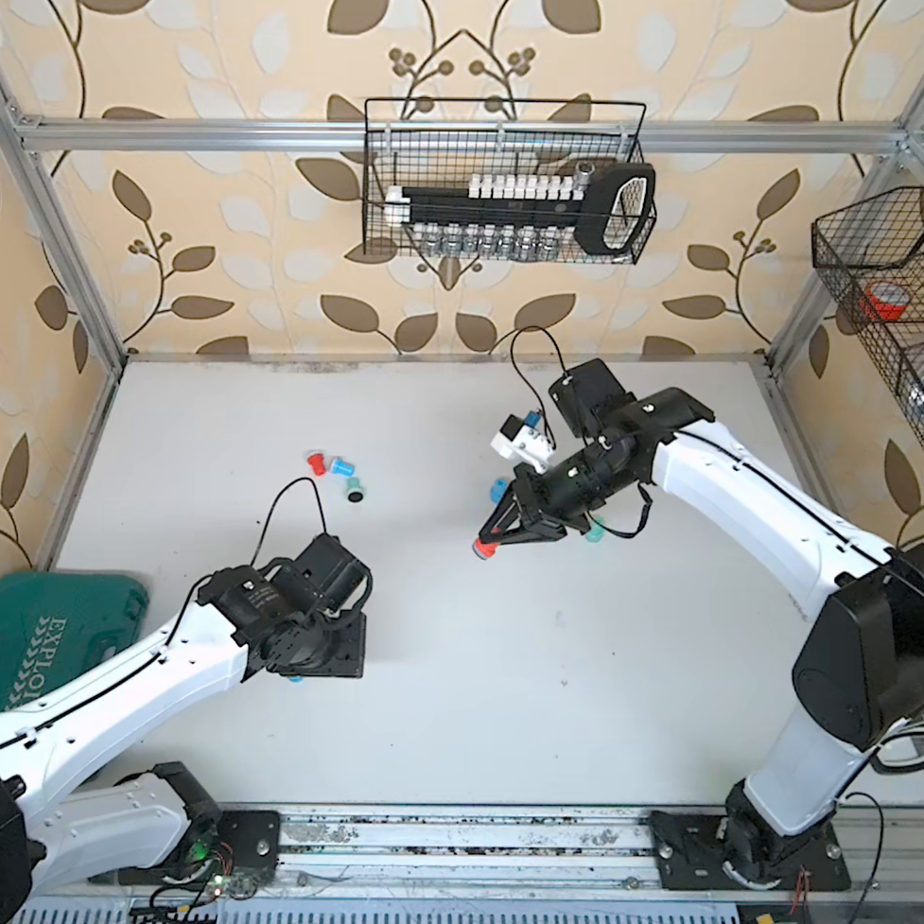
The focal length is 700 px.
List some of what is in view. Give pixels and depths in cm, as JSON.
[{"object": "socket rail tool black", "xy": [604, 206], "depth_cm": 84.6}]
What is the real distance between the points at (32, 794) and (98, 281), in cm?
90.9
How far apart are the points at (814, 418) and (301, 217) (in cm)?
91.8
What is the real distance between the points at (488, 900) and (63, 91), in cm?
108.7
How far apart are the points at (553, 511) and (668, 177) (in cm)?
55.7
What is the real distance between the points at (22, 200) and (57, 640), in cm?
61.2
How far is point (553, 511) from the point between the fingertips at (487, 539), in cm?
10.2
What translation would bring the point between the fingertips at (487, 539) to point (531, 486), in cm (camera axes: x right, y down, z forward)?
3.7, -6.7, -7.6
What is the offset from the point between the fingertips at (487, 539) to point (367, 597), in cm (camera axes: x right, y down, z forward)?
-13.0, 3.4, -13.1
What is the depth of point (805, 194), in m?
1.010
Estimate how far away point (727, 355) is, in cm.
126.5
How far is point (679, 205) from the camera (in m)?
1.030
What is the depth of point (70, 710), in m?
0.458
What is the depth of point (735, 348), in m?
1.243
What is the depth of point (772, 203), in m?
1.027
